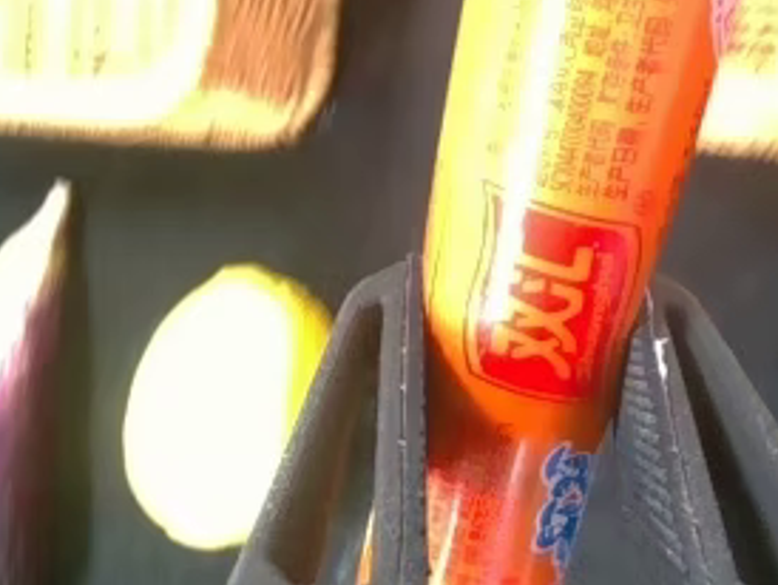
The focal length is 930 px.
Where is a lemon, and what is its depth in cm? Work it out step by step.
Position in the image: (234, 353)
Edge pixels: (163, 530), (265, 271)
Apparent size = √((265 - 163)² + (530 - 271)²) = 278 px
True size ≈ 8.6 cm
Depth = focal length × true size / apparent size = 930 × 8.6 / 278 = 28.8 cm
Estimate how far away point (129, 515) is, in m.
0.348
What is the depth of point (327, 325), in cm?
28.4
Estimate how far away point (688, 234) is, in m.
0.264
